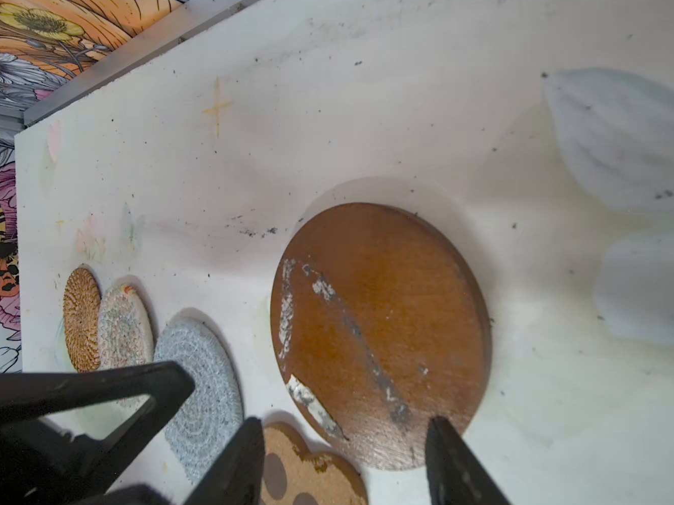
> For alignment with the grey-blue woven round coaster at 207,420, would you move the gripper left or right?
left
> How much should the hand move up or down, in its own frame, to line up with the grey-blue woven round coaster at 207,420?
Down by 0.117 meters
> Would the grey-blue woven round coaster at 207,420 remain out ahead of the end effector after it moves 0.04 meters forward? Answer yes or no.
Yes
